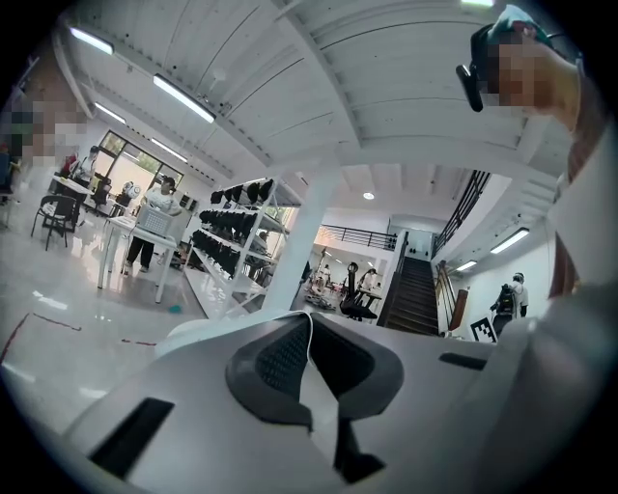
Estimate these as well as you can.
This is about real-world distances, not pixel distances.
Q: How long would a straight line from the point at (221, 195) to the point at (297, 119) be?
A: 1.80 m
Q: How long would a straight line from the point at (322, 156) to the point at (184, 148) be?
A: 3.77 m
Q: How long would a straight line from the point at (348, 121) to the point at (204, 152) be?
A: 4.00 m
